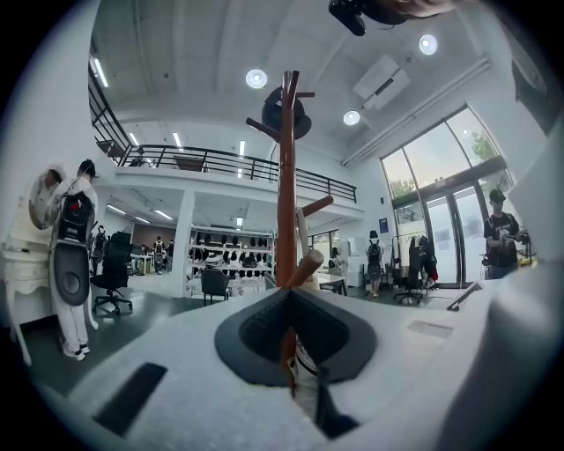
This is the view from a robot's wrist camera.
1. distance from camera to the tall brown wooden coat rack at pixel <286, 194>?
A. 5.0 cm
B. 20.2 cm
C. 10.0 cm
B
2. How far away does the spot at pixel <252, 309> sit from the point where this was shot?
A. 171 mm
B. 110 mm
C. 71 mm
C
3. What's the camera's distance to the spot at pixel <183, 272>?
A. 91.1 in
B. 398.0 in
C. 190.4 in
A
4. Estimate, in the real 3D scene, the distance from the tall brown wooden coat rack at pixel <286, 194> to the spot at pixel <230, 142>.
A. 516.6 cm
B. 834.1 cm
A
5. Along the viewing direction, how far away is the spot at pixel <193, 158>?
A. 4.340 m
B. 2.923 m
B
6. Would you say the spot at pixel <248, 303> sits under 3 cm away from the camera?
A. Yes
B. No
B
